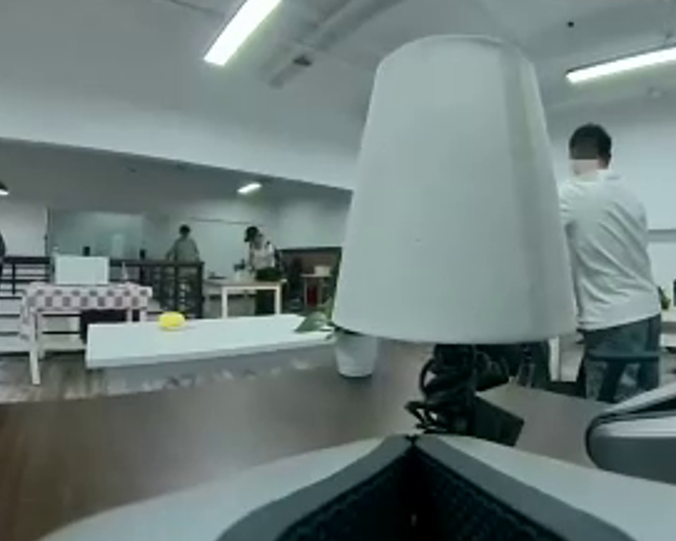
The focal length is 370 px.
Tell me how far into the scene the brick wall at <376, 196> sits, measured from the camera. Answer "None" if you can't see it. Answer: None
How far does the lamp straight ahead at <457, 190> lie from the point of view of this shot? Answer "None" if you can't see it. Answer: Around 0.176 m
